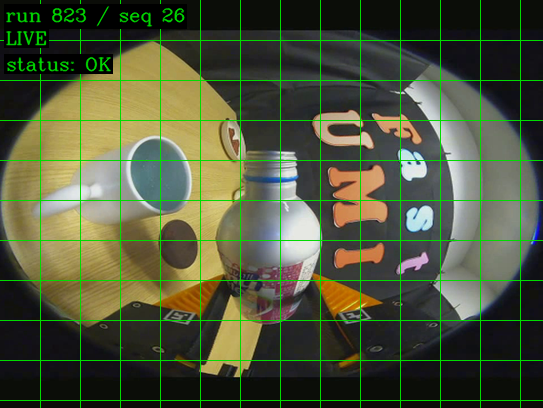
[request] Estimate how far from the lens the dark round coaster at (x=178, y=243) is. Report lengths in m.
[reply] ~0.293 metres.
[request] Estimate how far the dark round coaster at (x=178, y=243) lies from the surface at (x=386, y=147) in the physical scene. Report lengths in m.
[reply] ~0.869 metres.
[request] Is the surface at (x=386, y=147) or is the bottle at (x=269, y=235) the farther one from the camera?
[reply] The surface at (x=386, y=147).
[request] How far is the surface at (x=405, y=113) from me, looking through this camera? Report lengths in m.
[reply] ~0.699 metres.
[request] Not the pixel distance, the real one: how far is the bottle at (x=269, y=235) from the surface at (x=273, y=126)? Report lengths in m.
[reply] ~0.845 metres.
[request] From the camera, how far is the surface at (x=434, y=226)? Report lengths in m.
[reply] ~0.692 metres.
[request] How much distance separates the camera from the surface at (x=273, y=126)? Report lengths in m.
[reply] ~0.820 metres.
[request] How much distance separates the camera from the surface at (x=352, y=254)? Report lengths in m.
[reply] ~0.752 metres.
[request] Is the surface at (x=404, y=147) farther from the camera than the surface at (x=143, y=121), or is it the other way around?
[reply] The surface at (x=404, y=147).
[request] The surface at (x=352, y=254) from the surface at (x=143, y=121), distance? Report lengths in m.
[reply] ~0.851 metres.
